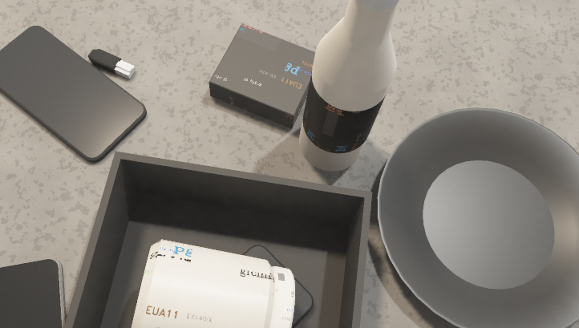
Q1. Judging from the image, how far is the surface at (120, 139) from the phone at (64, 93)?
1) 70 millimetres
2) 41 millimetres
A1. 1

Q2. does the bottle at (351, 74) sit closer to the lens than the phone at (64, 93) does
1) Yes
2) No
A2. 1

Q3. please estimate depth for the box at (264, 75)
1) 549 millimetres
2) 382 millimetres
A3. 1

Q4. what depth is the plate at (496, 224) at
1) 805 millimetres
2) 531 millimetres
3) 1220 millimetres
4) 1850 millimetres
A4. 2

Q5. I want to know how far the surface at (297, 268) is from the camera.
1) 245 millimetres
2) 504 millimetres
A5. 2

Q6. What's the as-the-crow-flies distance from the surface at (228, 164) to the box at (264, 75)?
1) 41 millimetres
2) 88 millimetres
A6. 2

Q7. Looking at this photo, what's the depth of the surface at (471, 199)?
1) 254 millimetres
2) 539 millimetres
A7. 2

